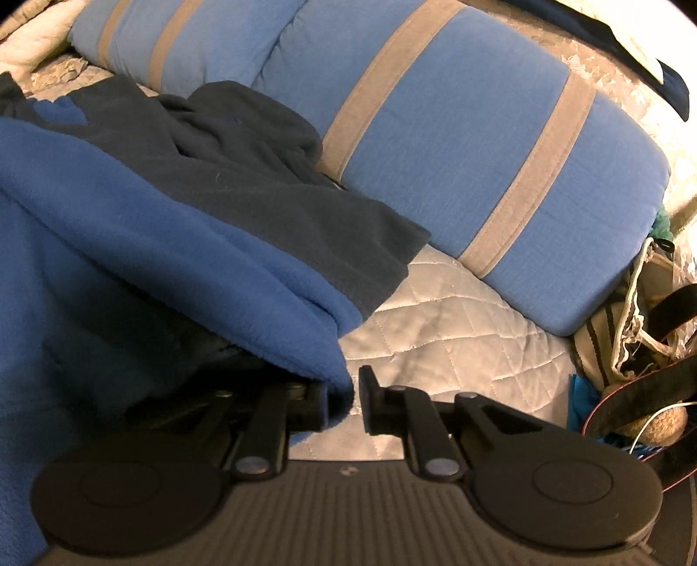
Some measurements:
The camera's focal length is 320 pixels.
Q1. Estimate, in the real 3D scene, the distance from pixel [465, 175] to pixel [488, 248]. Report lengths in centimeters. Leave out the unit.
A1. 9.2

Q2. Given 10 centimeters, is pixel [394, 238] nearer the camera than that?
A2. No

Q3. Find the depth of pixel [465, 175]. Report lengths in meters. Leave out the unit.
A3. 0.337

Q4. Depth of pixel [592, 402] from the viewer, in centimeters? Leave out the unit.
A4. 29.0

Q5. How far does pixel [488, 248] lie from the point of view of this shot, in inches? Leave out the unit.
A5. 14.2

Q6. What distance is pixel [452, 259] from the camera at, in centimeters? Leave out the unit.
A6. 37.8

